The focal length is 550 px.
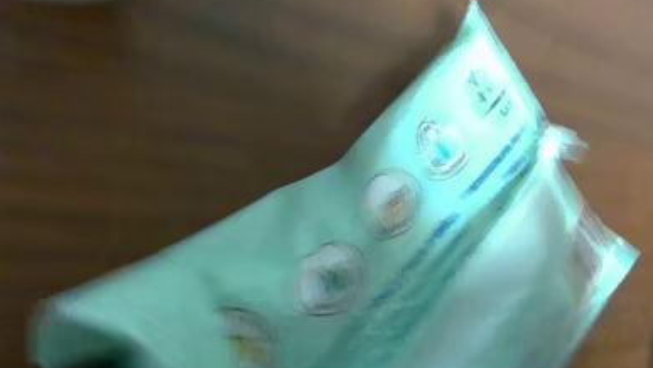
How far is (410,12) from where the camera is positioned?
6.14 inches

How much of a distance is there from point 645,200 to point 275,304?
13.6 centimetres

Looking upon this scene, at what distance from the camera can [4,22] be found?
115 mm

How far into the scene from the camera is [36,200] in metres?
0.11

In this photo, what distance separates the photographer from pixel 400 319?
0.382ft

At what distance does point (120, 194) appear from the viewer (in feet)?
0.38

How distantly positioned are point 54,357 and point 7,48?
60mm

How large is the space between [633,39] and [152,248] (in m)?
0.18

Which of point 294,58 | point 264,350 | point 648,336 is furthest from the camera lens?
point 648,336

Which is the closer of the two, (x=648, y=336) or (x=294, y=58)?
(x=294, y=58)

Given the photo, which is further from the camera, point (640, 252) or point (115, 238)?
point (640, 252)

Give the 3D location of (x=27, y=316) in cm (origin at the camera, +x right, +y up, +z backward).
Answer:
(-5.2, -2.3, -10.4)

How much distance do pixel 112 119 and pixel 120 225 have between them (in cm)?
2.2

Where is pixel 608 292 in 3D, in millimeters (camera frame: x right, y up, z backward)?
(85, -33, -157)

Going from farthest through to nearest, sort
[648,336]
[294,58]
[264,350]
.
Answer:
1. [648,336]
2. [294,58]
3. [264,350]

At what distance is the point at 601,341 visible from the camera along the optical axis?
152 mm

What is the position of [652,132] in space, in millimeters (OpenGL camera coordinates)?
(118, 19, -185)

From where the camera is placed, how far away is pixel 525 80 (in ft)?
0.54

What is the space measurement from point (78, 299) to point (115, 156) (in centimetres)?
2.9

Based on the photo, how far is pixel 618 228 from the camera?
166mm

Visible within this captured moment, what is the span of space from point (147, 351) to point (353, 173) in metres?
0.06

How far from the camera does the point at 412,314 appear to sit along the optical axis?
0.12m

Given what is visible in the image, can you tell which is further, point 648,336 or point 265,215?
point 648,336
